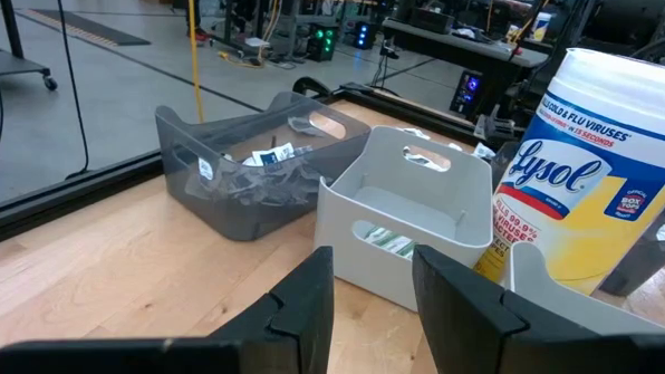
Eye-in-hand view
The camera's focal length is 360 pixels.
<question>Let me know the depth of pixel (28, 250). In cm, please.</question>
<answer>26.2 cm from the camera.</answer>
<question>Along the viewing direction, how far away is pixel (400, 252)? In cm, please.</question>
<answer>That's 33.2 cm.</answer>
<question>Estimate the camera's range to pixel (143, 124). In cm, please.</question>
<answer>I'd say 214.5 cm.</answer>
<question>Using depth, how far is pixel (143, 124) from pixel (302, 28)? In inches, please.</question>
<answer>I get 105.5 in.</answer>
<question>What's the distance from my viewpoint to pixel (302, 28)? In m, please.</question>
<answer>Roughly 4.242 m from the viewpoint.</answer>
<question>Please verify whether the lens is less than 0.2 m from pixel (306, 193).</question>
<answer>No.</answer>
